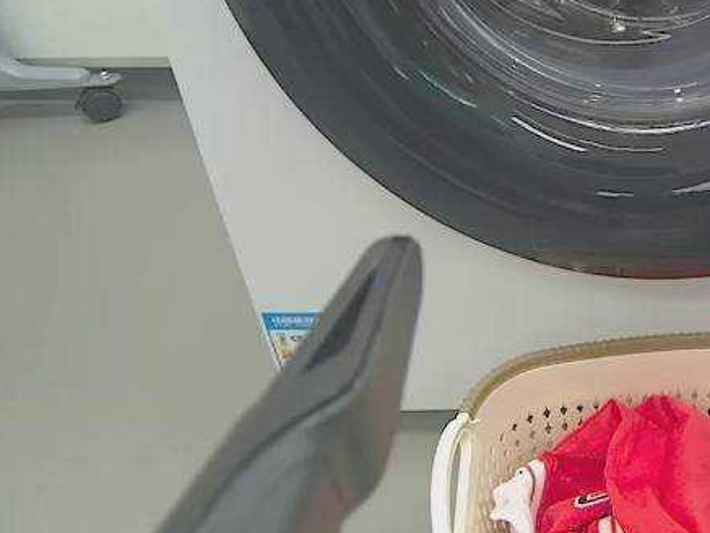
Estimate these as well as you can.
camera range to pixel 5,272:
102.1 centimetres
camera-to-pixel 358,26 distance:
46.8 centimetres
pixel 104,124 range from camera:
131.1 centimetres
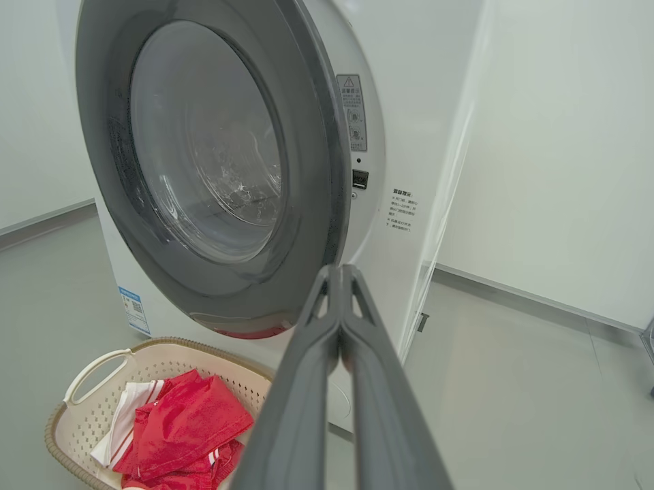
camera range to pixel 639,96:
66.0 centimetres
camera-to-pixel 601,359 distance:
82.2 centimetres
pixel 81,171 range from camera:
112.5 centimetres
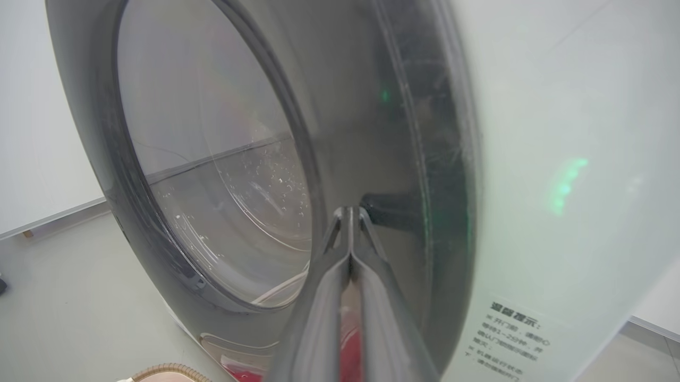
camera range to pixel 151,350:
51.6 centimetres
camera-to-pixel 55,273 distance:
66.3 centimetres
pixel 130,313 range from camera:
58.4 centimetres
